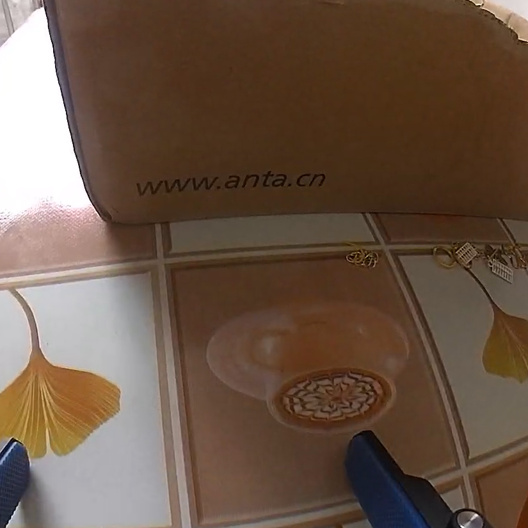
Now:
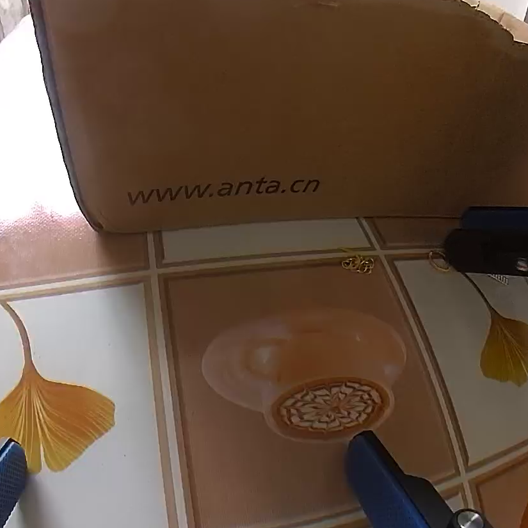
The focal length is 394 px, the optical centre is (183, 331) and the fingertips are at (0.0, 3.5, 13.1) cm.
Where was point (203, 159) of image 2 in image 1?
[210, 151]
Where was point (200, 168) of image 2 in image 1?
[206, 160]
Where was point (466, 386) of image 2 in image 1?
[467, 381]
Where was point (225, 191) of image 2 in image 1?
[232, 183]
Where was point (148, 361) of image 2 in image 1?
[153, 349]
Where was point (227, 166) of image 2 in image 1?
[233, 160]
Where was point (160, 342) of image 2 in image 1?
[166, 330]
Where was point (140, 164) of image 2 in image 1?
[148, 156]
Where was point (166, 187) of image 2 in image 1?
[174, 179]
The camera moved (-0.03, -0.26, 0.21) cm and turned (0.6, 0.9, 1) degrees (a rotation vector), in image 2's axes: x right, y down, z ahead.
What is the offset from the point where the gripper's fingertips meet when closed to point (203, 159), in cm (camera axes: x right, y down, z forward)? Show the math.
In image 1: (210, 151)
Lens distortion: too large to triangulate
Depth ≈ 12.8 cm
Right of the camera ≈ 0.7 cm
Down from the camera ≈ -6.0 cm
Offset = (right, down, depth) − fingertips = (0.7, -6.0, 12.8) − (0.0, 3.5, 13.1) = (0.7, -9.5, -0.3) cm
Would the fingertips close on that exact spot? no
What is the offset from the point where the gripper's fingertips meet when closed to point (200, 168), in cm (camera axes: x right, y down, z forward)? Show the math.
In image 1: (206, 160)
Lens distortion: too large to triangulate
Depth ≈ 13.1 cm
Right of the camera ≈ 0.6 cm
Down from the camera ≈ -5.8 cm
Offset = (right, down, depth) − fingertips = (0.6, -5.8, 13.1) − (0.0, 3.5, 13.1) = (0.6, -9.3, 0.0) cm
Would the fingertips close on that exact spot? no
